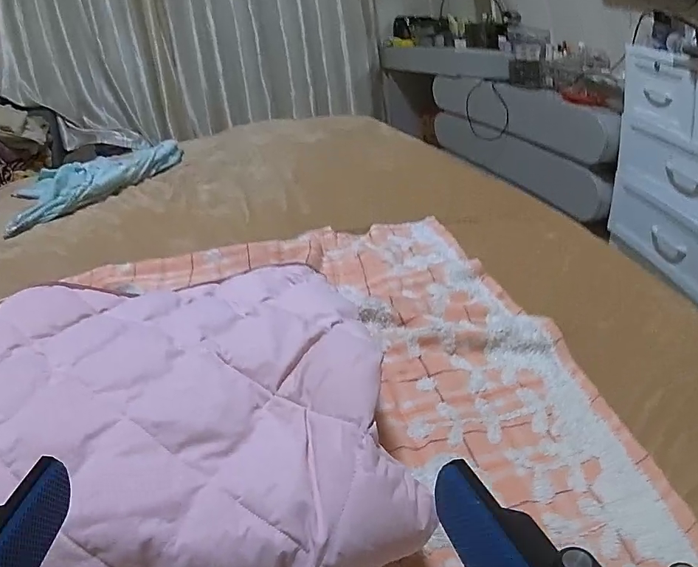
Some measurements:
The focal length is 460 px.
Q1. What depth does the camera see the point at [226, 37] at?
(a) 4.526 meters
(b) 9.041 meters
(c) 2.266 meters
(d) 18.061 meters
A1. c

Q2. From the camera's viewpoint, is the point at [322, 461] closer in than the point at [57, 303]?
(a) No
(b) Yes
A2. b

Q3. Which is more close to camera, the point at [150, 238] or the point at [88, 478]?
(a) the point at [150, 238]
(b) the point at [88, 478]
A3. b

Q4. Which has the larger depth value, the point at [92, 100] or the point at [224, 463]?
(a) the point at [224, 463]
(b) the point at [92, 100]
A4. b

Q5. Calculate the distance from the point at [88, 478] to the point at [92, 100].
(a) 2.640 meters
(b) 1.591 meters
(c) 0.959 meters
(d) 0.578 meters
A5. a

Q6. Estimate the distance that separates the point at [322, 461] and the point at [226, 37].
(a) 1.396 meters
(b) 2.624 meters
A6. b

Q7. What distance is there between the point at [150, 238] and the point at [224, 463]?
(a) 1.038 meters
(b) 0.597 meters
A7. b

